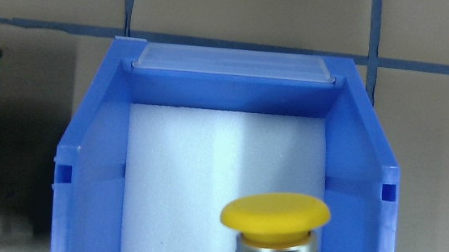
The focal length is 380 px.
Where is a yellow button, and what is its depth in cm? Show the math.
Position in the image: (273, 219)
Opposite edges: (221, 219), (328, 219)
Size in pixels = 328 - 221 = 107 px
True size: about 4.3 cm
Distance from the camera = focal length * true size / size in pixels = 380 * 4.3 / 107 = 15.3 cm
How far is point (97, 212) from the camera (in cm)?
25.5
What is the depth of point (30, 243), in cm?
34.6
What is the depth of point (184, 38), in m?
0.359
